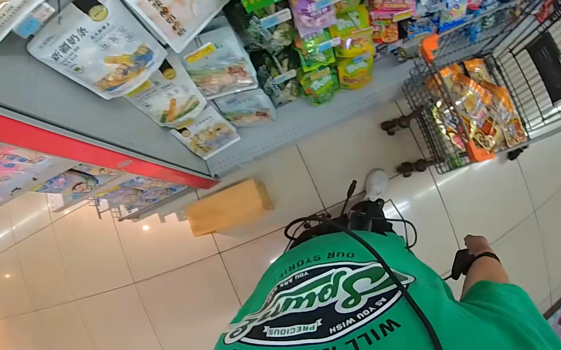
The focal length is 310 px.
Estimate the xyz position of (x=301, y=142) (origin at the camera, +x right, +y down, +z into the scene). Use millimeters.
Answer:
(99, -152, 1435)

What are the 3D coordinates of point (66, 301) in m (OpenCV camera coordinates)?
(-1.441, 0.897, 1.592)

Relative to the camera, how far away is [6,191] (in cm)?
64.2

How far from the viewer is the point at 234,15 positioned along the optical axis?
911 millimetres

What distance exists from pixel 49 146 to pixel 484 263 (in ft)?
3.162

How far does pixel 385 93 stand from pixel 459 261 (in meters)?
1.027

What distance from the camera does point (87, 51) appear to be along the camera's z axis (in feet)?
1.702

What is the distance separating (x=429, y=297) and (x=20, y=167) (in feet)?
2.977

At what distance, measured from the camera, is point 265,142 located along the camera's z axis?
55.12 inches

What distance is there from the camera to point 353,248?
431 mm

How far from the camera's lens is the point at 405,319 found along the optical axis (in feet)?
0.819

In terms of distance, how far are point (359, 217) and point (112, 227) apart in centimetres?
152.3

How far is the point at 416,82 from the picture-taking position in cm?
90.2

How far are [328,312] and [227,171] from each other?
3.911ft

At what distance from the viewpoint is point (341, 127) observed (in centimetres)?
141.5

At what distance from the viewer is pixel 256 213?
4.429ft

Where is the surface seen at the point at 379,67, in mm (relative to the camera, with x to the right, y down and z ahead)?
(466, -484, 1289)
